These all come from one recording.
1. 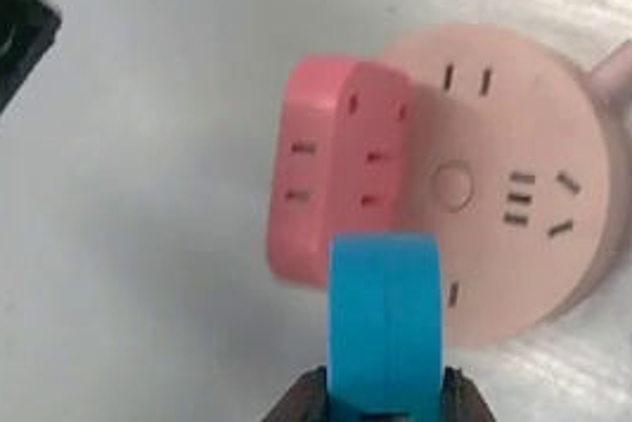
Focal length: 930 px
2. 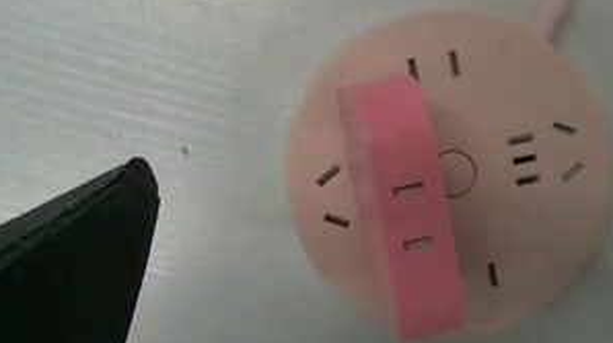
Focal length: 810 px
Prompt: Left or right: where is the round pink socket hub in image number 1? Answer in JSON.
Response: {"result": "right"}

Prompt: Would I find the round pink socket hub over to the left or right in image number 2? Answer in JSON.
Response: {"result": "right"}

